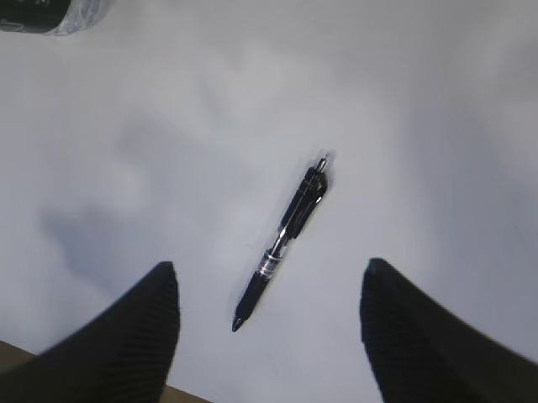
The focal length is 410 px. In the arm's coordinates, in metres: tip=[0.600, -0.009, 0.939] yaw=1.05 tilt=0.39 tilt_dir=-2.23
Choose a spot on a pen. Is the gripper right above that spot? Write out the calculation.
Pen: pixel (313, 188)
Where the gripper would land: (353, 145)
Offset right in the image ≈ -0.020 m
Offset up in the image ≈ -0.027 m
Image right, in the arm's axes = (cos(yaw), sin(yaw)) = (cos(1.05), sin(1.05)) = (0.498, 0.867)
Image up, in the arm's axes = (-sin(yaw), cos(yaw)) = (-0.867, 0.498)
Move = offset right · image right + offset up · image up = -0.020 · (0.498, 0.867) + (-0.027) · (-0.867, 0.498) = (0.013, -0.031) m
New position = tip + move = (0.600, -0.009) + (0.013, -0.031) = (0.613, -0.040) m
Length of the move = √(0.013² + (-0.031)²) = 0.034 m
Lined up (within 0.02 m)? 0.034 ≥ 0.02, so no
